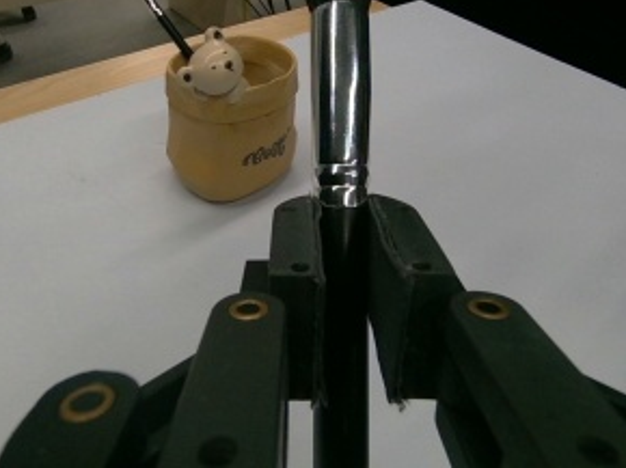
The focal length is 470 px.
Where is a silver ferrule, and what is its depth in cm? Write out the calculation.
Position in the image: (339, 20)
Edge pixels: (341, 1), (341, 205)
Size in pixels = 205 − 1 = 204 px
True size ≈ 3.9 cm
Depth = focal length × true size ÷ size in pixels = 470 × 3.9 ÷ 204 = 9.0 cm
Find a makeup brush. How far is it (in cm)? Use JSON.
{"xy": [165, 20], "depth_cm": 27.1}
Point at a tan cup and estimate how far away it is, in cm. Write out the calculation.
Position in the image: (232, 141)
Edge pixels: (169, 119), (292, 119)
Size in pixels = 292 − 169 = 123 px
True size ≈ 7.4 cm
Depth = focal length × true size ÷ size in pixels = 470 × 7.4 ÷ 123 = 28.3 cm
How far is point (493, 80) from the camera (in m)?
0.433
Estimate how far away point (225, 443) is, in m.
0.047
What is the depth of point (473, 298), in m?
0.071
